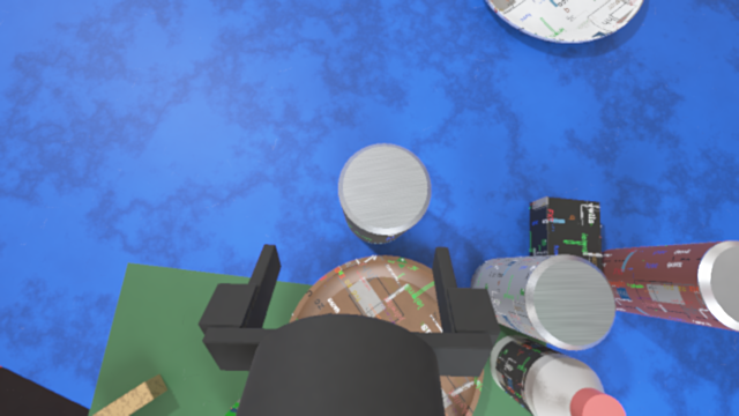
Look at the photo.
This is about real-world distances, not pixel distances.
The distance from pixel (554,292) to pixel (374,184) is 15.1 centimetres.
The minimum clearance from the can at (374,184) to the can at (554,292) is 8.7 centimetres.
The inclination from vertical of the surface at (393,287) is 90 degrees.
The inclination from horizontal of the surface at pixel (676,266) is 90 degrees.
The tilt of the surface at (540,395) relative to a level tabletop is 56 degrees.
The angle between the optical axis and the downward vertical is 11 degrees.
